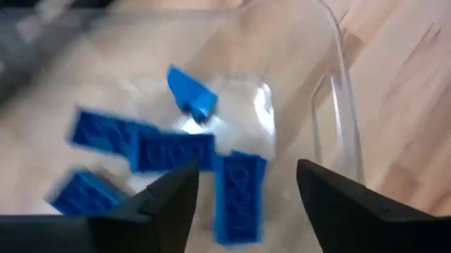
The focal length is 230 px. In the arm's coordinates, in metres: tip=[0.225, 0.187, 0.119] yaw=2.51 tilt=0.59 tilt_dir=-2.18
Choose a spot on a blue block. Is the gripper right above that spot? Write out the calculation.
Blue block: at (238, 167)
Going straight down, the gripper lands at: (242, 174)
Error right in the image ≈ -0.004 m
Error up in the image ≈ 0.005 m
Image right, in the arm's axes = (cos(yaw), sin(yaw)) = (cos(2.51), sin(2.51)) = (-0.807, 0.590)
Image up, in the arm's axes = (-sin(yaw), cos(yaw)) = (-0.590, -0.807)
Move = error right * image right + error up * image up = -0.004 * (-0.807, 0.590) + 0.005 * (-0.590, -0.807) = (0.000, -0.006) m
Goal = tip + move = (0.225, 0.187) + (0.000, -0.006) = (0.225, 0.181) m
Distance to move = sqrt(0.000^2 + (-0.006)^2) = 0.006 m
Lined up (within 0.02 m)? 0.006 < 0.02, so yes
